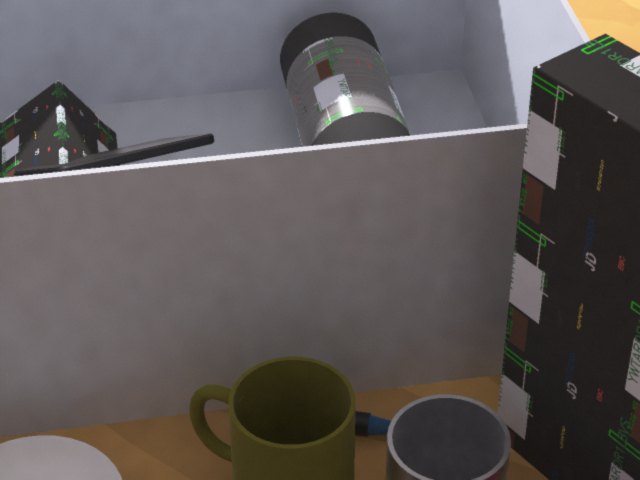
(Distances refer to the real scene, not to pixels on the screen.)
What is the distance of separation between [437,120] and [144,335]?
1.414 ft

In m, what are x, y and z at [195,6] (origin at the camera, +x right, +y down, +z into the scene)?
(-0.109, -0.205, 1.302)

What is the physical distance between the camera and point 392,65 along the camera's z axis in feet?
4.51

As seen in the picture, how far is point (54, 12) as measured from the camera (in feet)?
4.21

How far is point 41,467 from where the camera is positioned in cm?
100.4

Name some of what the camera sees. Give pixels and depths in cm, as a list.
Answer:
- phone (125, 154): 111.7 cm

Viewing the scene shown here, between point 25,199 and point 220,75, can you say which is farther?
point 220,75

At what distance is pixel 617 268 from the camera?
0.86 metres

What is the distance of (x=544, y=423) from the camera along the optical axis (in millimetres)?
982

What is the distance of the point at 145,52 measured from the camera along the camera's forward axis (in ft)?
4.34

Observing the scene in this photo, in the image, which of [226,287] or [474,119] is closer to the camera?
[226,287]

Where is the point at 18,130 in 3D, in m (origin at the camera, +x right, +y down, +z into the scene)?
(-0.242, -0.088, 1.193)

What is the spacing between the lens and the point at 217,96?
1.36m

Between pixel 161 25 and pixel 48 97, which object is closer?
pixel 48 97

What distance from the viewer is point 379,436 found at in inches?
40.88

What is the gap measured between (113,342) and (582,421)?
1.033 feet

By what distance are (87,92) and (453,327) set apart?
465 millimetres

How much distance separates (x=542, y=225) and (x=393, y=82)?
502 mm
